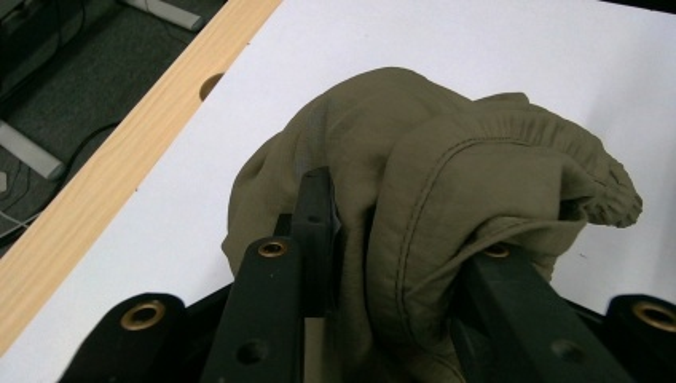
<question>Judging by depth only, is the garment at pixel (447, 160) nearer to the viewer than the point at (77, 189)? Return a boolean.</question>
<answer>true</answer>
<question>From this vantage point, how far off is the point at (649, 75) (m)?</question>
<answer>0.319</answer>
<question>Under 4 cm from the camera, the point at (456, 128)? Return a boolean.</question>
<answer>false</answer>
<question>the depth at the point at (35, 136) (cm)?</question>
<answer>123.7</answer>
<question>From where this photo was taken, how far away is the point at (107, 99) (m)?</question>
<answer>1.270</answer>
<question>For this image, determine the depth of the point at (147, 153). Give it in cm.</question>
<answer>37.6</answer>
